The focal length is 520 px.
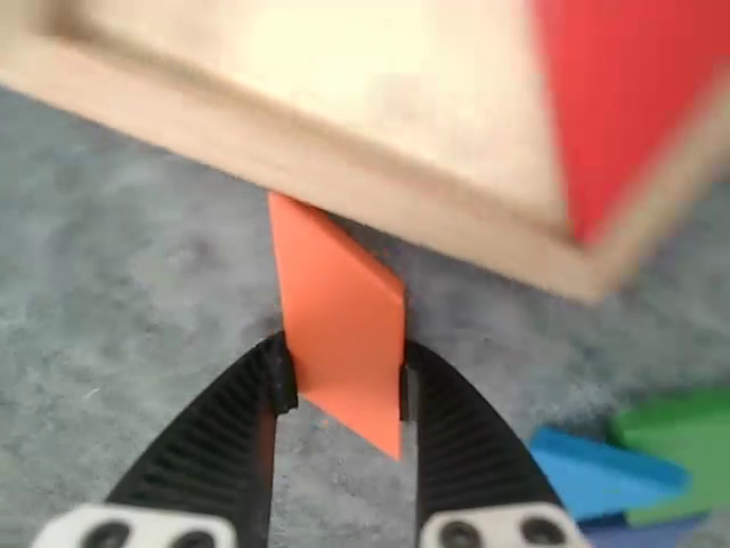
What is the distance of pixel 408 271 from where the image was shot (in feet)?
0.37

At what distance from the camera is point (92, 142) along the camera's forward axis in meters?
0.10

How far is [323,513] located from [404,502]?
0.03 meters

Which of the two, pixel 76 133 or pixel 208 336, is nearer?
pixel 76 133

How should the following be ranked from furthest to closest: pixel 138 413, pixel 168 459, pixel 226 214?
pixel 138 413, pixel 226 214, pixel 168 459

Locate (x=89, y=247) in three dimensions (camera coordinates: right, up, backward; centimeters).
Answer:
(-5.9, 0.5, -11.4)

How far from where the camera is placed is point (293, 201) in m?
0.10

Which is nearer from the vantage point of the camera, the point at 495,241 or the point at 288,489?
the point at 495,241

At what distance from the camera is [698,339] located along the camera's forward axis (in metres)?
0.12

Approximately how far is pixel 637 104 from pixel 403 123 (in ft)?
0.13

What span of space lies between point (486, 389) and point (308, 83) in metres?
0.08

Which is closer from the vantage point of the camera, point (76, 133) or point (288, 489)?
point (76, 133)

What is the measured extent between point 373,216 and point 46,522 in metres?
0.15

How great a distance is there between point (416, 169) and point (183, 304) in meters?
0.06

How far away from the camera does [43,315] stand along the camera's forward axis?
4.86 inches

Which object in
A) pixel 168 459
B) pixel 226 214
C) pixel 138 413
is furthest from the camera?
pixel 138 413

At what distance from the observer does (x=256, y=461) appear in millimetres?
87

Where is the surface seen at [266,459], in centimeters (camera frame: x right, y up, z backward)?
(-1.7, -3.5, -9.6)

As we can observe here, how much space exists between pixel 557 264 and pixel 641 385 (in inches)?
1.91

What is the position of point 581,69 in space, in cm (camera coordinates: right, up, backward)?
(3.2, 2.8, -7.4)

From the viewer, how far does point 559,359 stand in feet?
0.40

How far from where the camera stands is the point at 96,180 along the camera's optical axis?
10.6cm

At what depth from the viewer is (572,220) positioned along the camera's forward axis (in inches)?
3.94
